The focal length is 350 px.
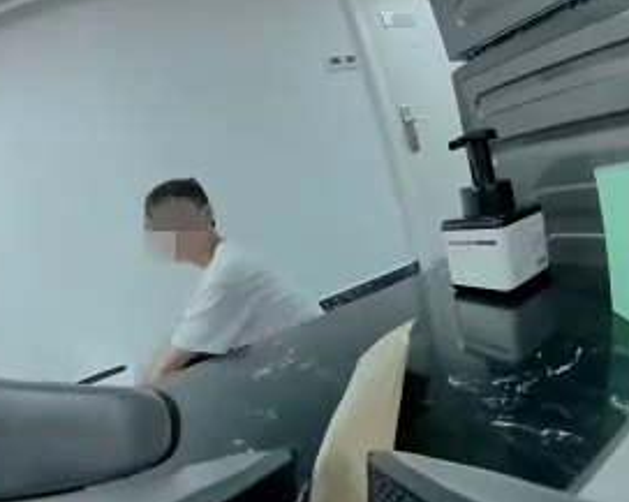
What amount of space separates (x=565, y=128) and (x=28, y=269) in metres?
2.159

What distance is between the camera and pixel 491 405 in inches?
5.90

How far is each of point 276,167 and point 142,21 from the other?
3.690ft

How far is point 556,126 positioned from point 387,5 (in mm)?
2298

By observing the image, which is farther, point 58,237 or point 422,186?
point 422,186

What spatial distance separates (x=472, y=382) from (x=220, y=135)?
75.10 inches

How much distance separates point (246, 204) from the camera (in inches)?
74.70

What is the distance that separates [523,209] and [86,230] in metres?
1.916

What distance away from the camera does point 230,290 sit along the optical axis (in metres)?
0.939

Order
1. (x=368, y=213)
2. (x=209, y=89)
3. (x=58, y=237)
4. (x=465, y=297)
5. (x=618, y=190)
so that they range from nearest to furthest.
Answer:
(x=618, y=190) → (x=465, y=297) → (x=58, y=237) → (x=209, y=89) → (x=368, y=213)

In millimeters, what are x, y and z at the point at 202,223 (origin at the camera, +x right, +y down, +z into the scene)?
(-335, -85, 1028)

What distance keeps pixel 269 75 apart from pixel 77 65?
1050mm

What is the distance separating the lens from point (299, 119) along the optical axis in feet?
6.523

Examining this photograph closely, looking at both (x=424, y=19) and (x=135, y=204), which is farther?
(x=424, y=19)

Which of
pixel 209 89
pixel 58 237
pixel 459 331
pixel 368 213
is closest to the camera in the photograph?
pixel 459 331

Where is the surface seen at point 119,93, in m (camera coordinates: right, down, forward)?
(-1.026, -0.838, 1.663)

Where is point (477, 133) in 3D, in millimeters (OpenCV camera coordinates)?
(133, -100, 268)

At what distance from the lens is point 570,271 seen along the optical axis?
26.2 centimetres

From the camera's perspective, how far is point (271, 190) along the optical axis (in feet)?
6.373

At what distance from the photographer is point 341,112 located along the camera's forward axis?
2075 mm

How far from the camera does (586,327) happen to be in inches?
7.11

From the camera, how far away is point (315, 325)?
0.330 metres

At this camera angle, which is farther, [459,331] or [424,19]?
[424,19]
